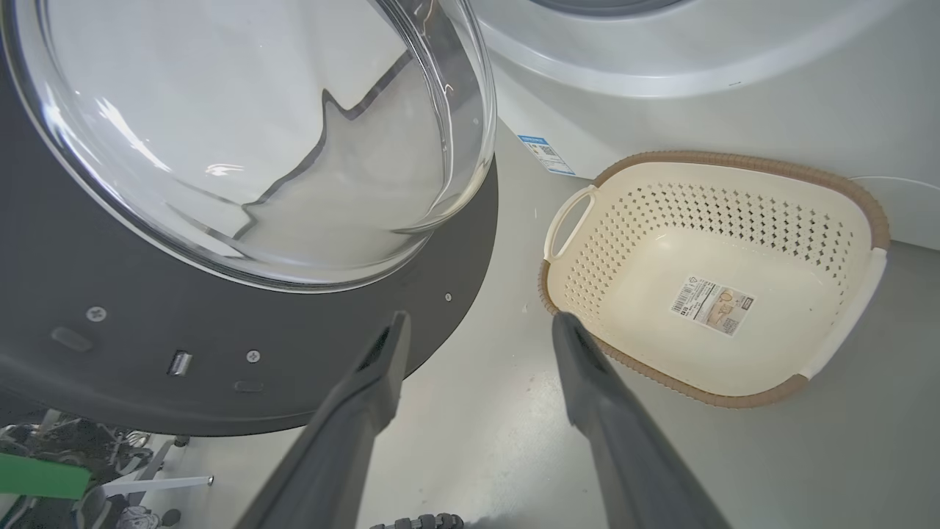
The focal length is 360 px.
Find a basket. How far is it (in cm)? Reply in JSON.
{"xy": [713, 270], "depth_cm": 46.5}
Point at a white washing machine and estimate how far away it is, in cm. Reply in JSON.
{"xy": [794, 79], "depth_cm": 25.0}
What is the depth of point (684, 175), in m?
0.417
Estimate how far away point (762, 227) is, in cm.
40.7
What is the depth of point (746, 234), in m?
0.436
